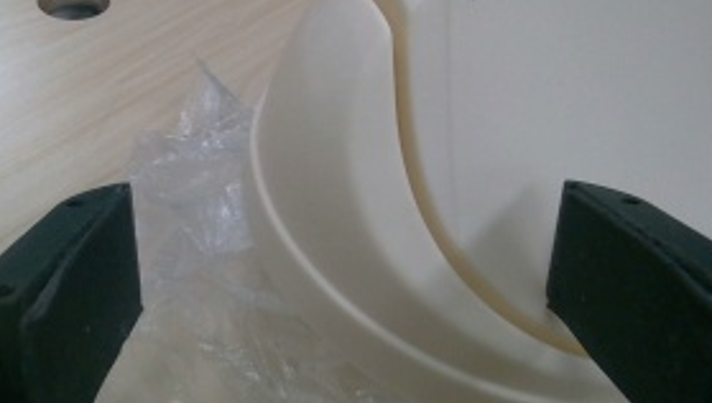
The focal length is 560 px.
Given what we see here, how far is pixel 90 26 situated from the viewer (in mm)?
369

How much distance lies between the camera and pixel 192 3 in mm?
415

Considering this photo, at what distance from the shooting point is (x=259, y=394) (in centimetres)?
23.9

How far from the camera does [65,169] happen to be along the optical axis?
0.287 m

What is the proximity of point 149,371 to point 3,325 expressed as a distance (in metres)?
0.192

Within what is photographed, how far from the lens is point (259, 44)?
1.311 ft

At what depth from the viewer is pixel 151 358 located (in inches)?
9.36

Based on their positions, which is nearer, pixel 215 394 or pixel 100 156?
pixel 215 394

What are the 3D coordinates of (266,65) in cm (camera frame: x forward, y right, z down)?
(38.6, -6.4, -9.7)

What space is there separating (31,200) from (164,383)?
0.122 m

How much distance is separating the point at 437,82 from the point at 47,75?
0.306 metres

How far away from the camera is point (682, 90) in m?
0.155

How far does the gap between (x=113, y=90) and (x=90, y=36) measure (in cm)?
6.1

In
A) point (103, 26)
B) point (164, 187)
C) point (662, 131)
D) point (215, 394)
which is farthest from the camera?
point (103, 26)

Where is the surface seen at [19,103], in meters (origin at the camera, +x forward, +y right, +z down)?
(0.309, -0.203, -0.059)

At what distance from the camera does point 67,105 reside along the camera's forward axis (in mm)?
316
